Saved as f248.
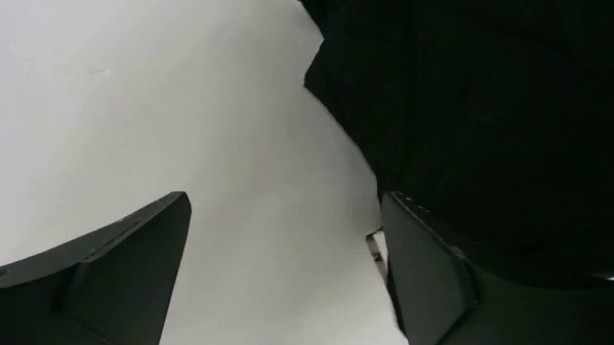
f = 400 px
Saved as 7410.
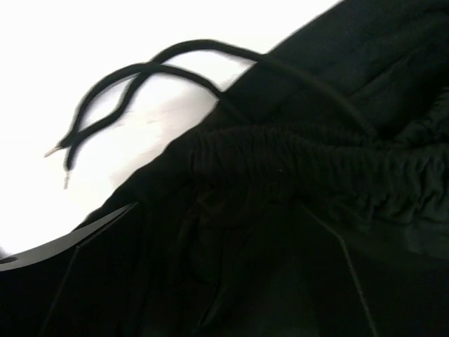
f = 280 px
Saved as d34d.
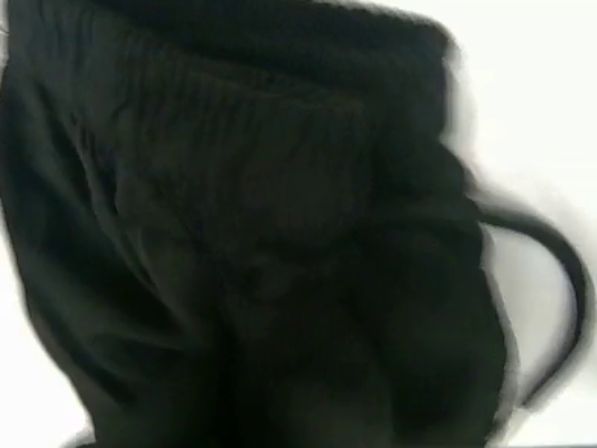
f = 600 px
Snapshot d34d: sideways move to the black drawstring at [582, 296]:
9cm to the right
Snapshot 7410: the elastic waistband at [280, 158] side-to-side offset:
3cm to the right
